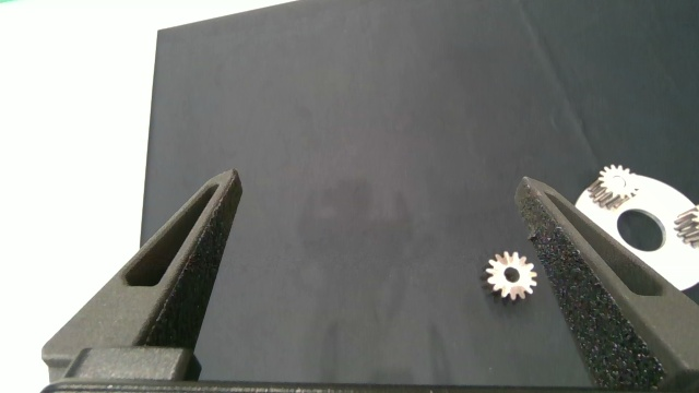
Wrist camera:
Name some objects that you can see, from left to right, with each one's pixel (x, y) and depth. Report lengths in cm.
1. small metal gear: [512, 275]; 38.0 cm
2. small metal gear: [615, 186]; 39.2 cm
3. white ring plate: [676, 261]; 38.3 cm
4. small metal gear: [687, 223]; 38.6 cm

